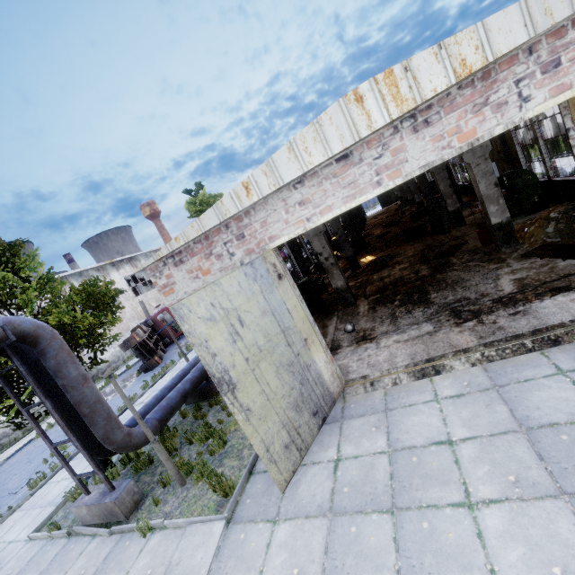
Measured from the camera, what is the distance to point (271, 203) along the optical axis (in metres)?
6.20

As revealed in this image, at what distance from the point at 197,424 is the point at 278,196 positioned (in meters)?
7.66

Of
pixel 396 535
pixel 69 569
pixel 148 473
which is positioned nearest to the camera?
pixel 396 535

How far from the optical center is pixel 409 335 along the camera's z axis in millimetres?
7965

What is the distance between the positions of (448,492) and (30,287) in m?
11.1

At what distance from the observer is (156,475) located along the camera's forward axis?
7.74m

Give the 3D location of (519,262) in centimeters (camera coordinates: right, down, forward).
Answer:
(709, -75, 877)

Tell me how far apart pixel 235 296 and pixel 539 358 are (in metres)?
5.72

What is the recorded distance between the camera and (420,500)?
4.03 m

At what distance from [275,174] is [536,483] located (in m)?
6.16

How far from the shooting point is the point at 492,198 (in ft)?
31.8

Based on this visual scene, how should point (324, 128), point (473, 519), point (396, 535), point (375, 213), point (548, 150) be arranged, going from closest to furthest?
point (473, 519), point (396, 535), point (324, 128), point (548, 150), point (375, 213)

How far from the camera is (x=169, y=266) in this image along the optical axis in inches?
292

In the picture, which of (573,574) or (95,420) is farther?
(95,420)

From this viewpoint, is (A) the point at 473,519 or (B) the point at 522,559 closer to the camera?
(B) the point at 522,559

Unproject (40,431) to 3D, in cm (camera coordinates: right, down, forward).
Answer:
(-592, 346, 690)

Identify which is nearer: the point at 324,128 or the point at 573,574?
the point at 573,574

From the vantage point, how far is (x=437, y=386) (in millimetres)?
5859

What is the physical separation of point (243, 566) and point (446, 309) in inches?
294

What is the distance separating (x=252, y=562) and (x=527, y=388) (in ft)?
17.2

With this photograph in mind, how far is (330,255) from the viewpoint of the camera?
11.8m

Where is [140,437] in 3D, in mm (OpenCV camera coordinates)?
(-3916, 3988, 7664)

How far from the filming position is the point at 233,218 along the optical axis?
6543 mm
